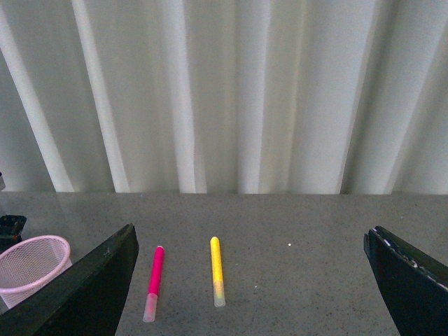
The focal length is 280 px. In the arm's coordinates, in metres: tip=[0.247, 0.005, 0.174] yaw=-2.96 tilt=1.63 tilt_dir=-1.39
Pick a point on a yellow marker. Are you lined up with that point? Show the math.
Yellow marker: at (217, 267)
Going straight down, the gripper lands: below the picture
Gap right in the picture ≈ -0.029 m
Gap up in the picture ≈ 0.243 m
Picture right, in the arm's axes = (cos(yaw), sin(yaw)) = (cos(-2.96), sin(-2.96)) = (-0.984, -0.181)
Picture up, in the arm's axes = (-sin(yaw), cos(yaw)) = (0.181, -0.984)
Move = gap right × picture right + gap up × picture up = -0.029 × (-0.984, -0.181) + 0.243 × (0.181, -0.984) = (0.073, -0.234) m
New position = tip + move = (0.247, 0.005) + (0.073, -0.234) = (0.320, -0.229) m
Distance to move = √(0.073² + (-0.234)²) = 0.245 m
Lined up (within 0.02 m)? 0.245 ≥ 0.02, so no
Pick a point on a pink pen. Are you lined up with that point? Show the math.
Pink pen: at (157, 262)
Going straight down, the gripper lands: below the picture
Gap right in the picture ≈ -0.124 m
Gap up in the picture ≈ 0.254 m
Picture right, in the arm's axes = (cos(yaw), sin(yaw)) = (cos(-2.96), sin(-2.96)) = (-0.984, -0.181)
Picture up, in the arm's axes = (-sin(yaw), cos(yaw)) = (0.181, -0.984)
Move = gap right × picture right + gap up × picture up = -0.124 × (-0.984, -0.181) + 0.254 × (0.181, -0.984) = (0.168, -0.227) m
New position = tip + move = (0.247, 0.005) + (0.168, -0.227) = (0.415, -0.222) m
Distance to move = √(0.168² + (-0.227)²) = 0.282 m
Lined up (within 0.02 m)? 0.282 ≥ 0.02, so no
